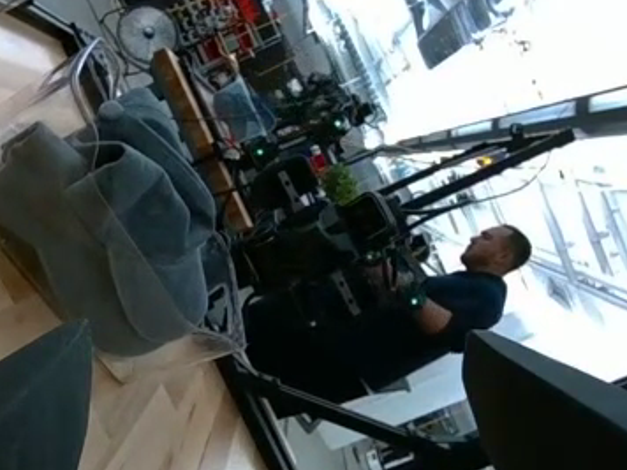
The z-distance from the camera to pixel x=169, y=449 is 1.7 ft.
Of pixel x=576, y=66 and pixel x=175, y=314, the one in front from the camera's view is pixel x=175, y=314.
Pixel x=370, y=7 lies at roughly 17.7 ft from the camera.
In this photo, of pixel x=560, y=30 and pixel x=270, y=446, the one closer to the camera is pixel x=270, y=446.
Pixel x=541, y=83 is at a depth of 14.5 ft.
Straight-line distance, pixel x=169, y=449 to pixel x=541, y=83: 14.7 ft.
